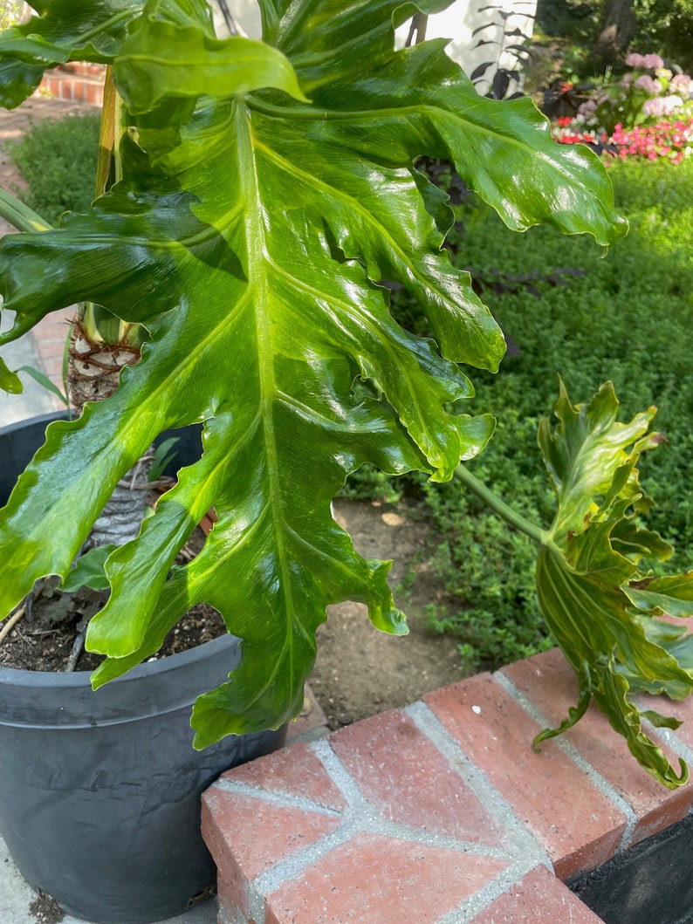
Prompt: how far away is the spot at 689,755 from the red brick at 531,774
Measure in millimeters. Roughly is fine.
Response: 136

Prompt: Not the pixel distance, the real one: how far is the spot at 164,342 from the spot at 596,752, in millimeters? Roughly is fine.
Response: 493

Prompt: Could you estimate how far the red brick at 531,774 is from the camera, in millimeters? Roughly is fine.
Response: 1008

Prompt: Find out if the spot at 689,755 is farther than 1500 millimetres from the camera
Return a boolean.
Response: false

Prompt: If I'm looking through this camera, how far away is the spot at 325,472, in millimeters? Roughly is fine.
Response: 847

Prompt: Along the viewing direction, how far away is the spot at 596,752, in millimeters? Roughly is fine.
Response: 1031

